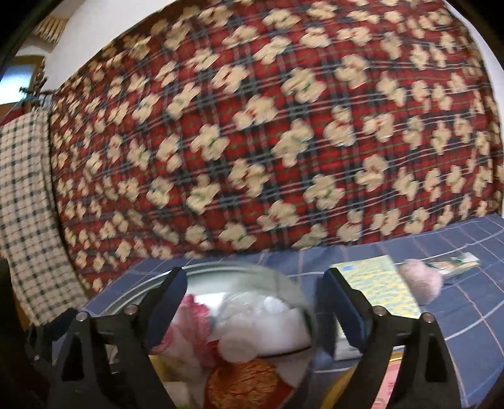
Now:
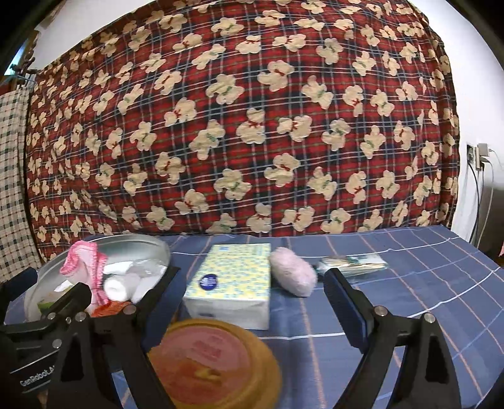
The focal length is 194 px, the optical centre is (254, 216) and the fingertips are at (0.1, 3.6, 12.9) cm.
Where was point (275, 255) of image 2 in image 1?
[409, 269]
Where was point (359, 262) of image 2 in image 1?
[462, 262]
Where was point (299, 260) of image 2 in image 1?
[431, 270]
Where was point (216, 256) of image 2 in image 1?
[347, 279]
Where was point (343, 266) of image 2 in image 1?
[451, 268]
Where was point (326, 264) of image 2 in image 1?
[439, 269]
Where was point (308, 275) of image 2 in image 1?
[439, 283]
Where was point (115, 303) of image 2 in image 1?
[243, 367]
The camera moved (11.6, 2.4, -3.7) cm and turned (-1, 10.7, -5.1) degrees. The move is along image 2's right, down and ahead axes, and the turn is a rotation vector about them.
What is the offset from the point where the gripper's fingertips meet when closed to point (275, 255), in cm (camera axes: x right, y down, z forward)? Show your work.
In image 1: (409, 269)
Lens distortion: too large to triangulate
Depth by eye ~ 23.9 cm
Right of the camera = (x - centre x) * depth / focal length = (275 - 254) * 23.9 / 194 = 2.6 cm
Down from the camera = (y - centre y) * depth / focal length = (255 - 216) * 23.9 / 194 = 4.8 cm
From the fingertips = (right, down, depth) - fingertips = (2.6, 4.8, 23.9) - (0.1, 3.6, 12.9) = (2.5, 1.2, 11.0) cm
Between the fingers? no
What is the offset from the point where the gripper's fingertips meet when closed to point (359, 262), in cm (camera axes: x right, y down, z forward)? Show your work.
In image 1: (462, 262)
Lens distortion: too large to triangulate
Depth by eye ~ 24.6 cm
Right of the camera ~ 15.3 cm
Down from the camera ~ 6.7 cm
From the fingertips = (right, down, depth) - fingertips = (15.3, 6.7, 24.6) - (0.1, 3.6, 12.9) = (15.2, 3.1, 11.7) cm
Between the fingers? no
